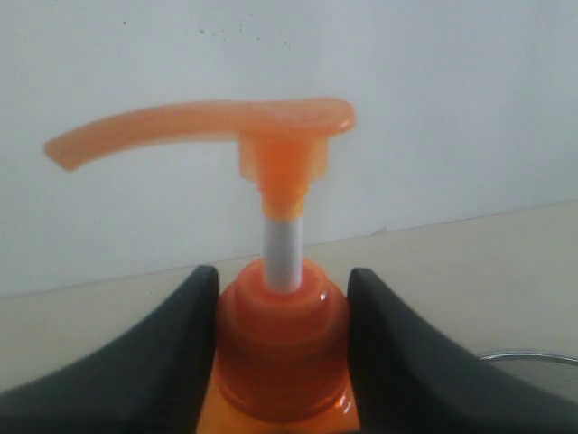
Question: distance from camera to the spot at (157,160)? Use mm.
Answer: 509 mm

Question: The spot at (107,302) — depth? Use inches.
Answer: 20.5 in

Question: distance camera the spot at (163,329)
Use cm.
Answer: 8.1 cm

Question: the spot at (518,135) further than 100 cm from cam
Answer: no

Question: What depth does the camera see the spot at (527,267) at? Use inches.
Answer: 21.7 in

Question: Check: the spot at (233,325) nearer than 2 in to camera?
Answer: no

